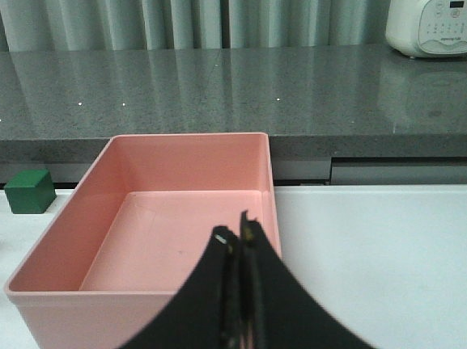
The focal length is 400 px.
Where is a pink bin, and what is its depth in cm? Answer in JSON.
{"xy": [124, 243], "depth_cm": 53.7}
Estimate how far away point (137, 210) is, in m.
0.606
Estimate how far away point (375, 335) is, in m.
0.403
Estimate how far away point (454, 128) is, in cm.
62.1
